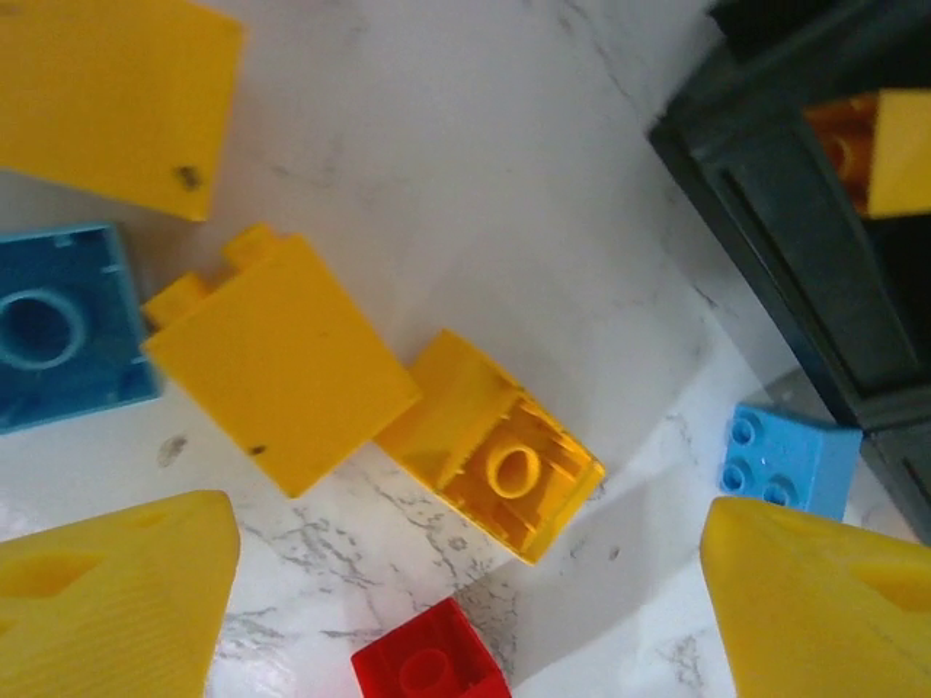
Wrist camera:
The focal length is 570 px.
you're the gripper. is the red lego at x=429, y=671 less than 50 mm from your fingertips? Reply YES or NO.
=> NO
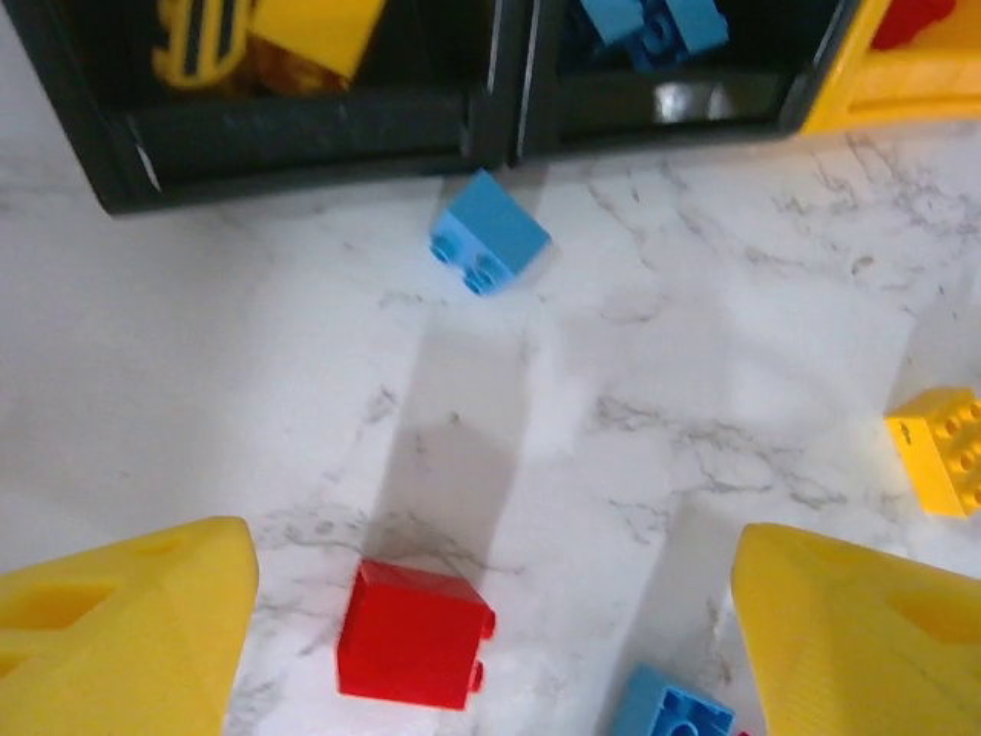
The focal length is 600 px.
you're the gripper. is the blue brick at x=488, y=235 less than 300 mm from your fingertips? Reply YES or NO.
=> YES
